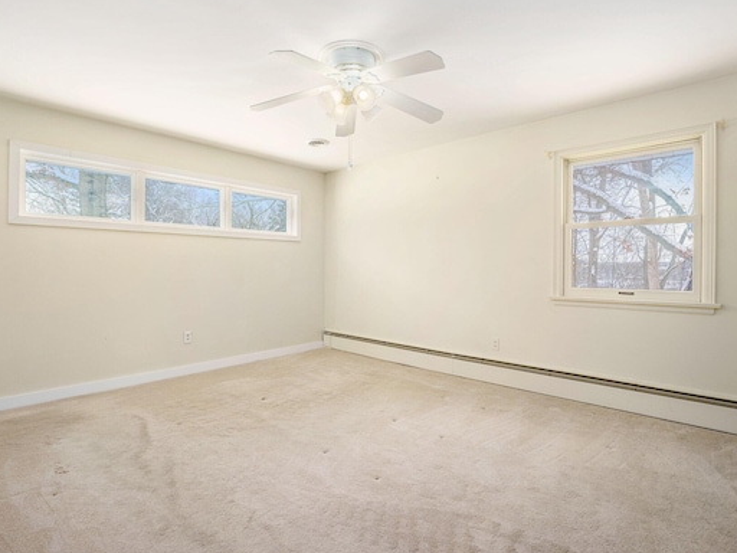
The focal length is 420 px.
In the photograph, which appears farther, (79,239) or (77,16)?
(79,239)

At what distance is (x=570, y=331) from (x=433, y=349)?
1411 mm

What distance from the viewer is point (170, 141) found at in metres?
4.13

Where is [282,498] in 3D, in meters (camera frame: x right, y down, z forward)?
(-0.41, 1.06, 2.03)

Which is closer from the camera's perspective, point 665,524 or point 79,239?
point 665,524

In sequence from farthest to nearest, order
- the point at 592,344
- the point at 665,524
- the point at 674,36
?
the point at 592,344 > the point at 674,36 > the point at 665,524

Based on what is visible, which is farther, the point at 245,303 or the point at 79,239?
the point at 245,303

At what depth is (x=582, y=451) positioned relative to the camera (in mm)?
2606

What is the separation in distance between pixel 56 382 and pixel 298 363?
2.22 meters

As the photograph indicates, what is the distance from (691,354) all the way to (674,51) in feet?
6.69

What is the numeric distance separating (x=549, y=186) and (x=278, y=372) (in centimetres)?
317

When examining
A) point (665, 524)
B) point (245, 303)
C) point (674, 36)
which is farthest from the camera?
point (245, 303)

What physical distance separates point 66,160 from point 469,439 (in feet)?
12.8

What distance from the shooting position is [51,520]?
5.99 ft

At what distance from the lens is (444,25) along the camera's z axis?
2226mm

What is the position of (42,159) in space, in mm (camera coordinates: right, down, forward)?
(-2697, -973, 3389)

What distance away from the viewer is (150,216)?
4.04 m

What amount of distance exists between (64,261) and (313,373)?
244 centimetres

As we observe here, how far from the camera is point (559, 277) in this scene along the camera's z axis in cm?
368

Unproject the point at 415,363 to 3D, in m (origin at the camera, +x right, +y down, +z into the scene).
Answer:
(0.52, 0.96, 4.71)

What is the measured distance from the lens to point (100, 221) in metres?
3.67

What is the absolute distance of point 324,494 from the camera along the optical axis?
2076 millimetres

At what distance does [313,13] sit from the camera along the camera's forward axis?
2121 millimetres
